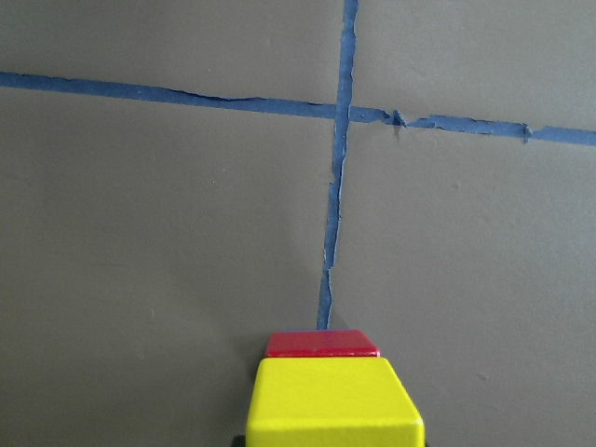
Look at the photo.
| lens-to-spot at (478, 320) distance | 0.28 m |
| the spot at (439, 189) ↔ the spot at (578, 115) distance | 0.11 m |
| viewer distance to the spot at (411, 181) | 0.29 m |
| the spot at (85, 299) depth (from camera) | 0.28 m |
| the spot at (439, 189) z distance from camera | 0.29 m |
| estimated depth of the spot at (578, 115) | 0.29 m |
| the spot at (534, 236) camera range | 0.29 m |
